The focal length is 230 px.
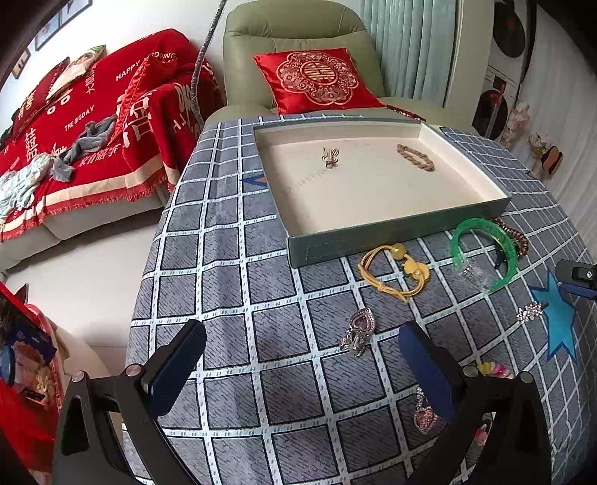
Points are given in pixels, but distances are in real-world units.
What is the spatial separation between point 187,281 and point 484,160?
1.747 feet

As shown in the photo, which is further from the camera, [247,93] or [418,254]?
[247,93]

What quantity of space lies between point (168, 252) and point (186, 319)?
7.0cm

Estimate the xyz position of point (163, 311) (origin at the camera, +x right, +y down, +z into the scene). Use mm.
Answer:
(-107, 44, 153)

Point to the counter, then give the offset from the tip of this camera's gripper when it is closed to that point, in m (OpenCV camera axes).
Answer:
(231, 284), offset (-0.053, -0.013, 0.039)

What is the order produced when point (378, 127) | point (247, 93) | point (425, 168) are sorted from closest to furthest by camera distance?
point (425, 168)
point (378, 127)
point (247, 93)

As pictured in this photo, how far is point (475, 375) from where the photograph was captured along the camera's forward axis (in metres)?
0.058

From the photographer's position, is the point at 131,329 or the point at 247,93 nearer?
the point at 131,329

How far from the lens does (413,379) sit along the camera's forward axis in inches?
4.78

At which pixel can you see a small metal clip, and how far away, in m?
(330, 157), 0.271 m

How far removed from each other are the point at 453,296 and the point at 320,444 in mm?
148

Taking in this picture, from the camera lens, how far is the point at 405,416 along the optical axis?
107mm

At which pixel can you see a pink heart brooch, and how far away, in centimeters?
(359, 330), 14.1 centimeters

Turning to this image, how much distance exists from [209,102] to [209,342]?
1277 millimetres

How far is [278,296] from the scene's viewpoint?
16.3cm

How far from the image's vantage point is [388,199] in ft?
0.731

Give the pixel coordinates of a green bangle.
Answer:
[485,254]

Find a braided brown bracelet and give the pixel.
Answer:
[416, 157]

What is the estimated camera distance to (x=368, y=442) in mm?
100

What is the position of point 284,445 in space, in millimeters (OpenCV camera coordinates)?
(-10, 112, 102)

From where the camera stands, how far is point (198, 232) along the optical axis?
202 millimetres

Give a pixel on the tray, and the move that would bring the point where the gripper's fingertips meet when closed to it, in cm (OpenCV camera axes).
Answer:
(395, 239), offset (7.9, -4.8, 5.1)

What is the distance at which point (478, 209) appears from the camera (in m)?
0.184
